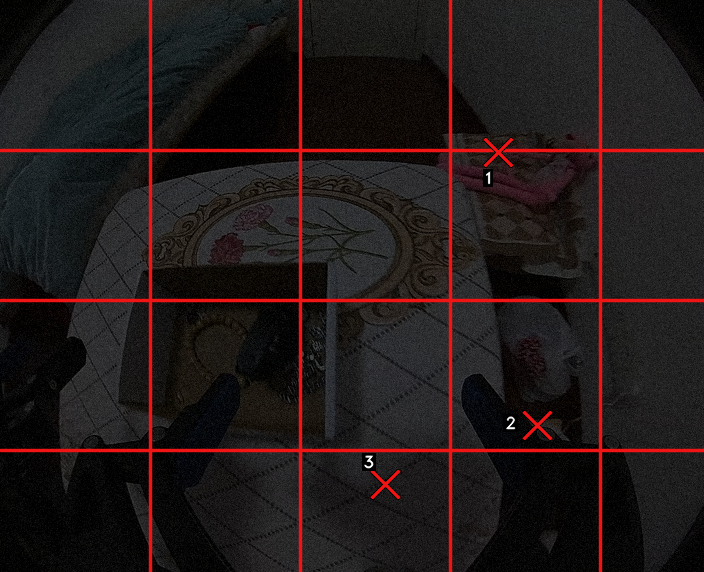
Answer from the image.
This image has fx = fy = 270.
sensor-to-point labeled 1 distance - 658 mm
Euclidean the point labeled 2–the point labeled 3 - 550 mm
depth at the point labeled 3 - 194 mm
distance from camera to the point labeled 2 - 497 mm
